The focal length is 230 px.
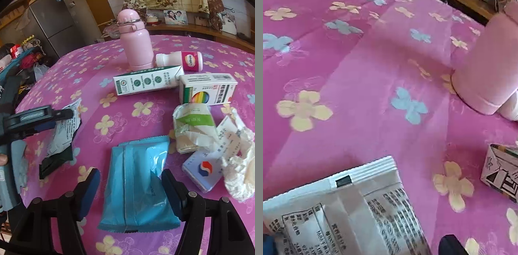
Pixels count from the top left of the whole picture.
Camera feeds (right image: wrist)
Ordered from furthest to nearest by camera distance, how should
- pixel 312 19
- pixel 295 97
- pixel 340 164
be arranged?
1. pixel 312 19
2. pixel 295 97
3. pixel 340 164

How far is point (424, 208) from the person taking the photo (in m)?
0.151

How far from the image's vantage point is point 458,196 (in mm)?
169

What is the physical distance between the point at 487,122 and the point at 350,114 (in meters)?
0.159

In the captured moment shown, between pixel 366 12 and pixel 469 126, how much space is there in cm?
22.0

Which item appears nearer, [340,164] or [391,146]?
[340,164]

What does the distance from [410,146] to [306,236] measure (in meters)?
0.107

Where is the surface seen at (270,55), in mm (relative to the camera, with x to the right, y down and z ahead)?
(-107, -73, 187)

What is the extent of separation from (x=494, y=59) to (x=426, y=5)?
32.2 cm

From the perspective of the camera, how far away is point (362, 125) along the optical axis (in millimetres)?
173

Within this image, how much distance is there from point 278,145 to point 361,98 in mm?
80

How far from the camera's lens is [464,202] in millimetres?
168

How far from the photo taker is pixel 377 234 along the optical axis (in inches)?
3.87

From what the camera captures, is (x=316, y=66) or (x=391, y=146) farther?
(x=316, y=66)

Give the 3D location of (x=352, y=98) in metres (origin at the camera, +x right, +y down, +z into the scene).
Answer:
(-0.030, -0.024, 0.187)

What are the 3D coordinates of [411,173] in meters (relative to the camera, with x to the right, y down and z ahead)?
(0.016, 0.032, 0.164)

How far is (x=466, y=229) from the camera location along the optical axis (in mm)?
154

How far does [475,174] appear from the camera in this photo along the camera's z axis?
0.624 ft

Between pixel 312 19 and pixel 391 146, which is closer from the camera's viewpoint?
pixel 391 146

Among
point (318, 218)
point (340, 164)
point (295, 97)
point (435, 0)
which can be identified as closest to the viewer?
point (318, 218)

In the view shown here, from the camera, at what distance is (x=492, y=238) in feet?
0.518

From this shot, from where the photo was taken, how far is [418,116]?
8.05 inches

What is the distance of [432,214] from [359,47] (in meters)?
0.185
